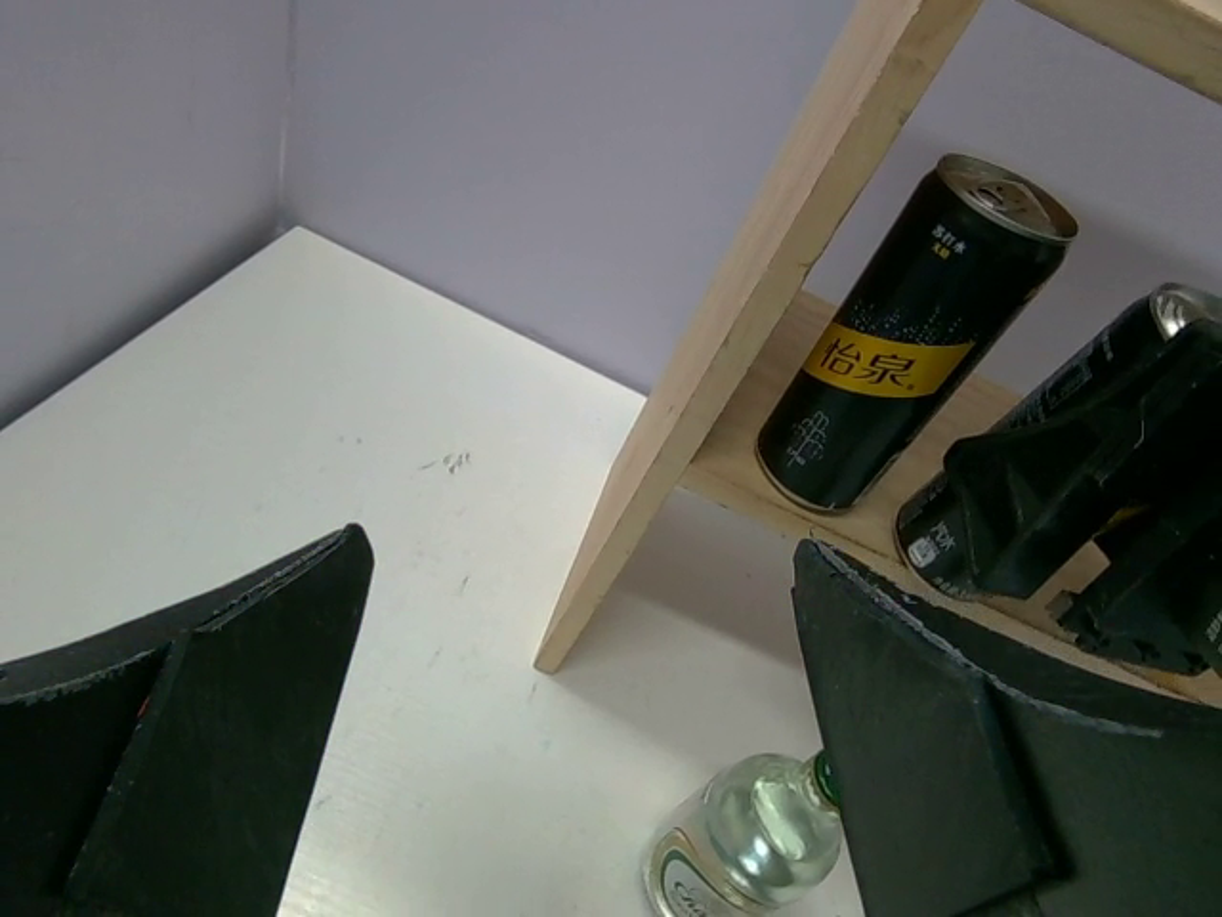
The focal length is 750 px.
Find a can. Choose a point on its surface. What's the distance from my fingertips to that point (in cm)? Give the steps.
Where the fingertips would meet: at (578, 552), depth ≈ 14.9 cm
Can: at (978, 237), depth ≈ 24.1 cm
Forward = object depth - fingertip depth = 24.1 - 14.9 = 9.2 cm
Right of the fingertips ≈ 12.6 cm
Down from the fingertips ≈ -9.1 cm
Straight-line distance = √(forward² + right² + down²) = √(9.2² + 12.6² + (-9.1)²) = 18.1 cm
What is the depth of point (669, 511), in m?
0.604
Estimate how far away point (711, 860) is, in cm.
34.2
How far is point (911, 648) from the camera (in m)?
0.092
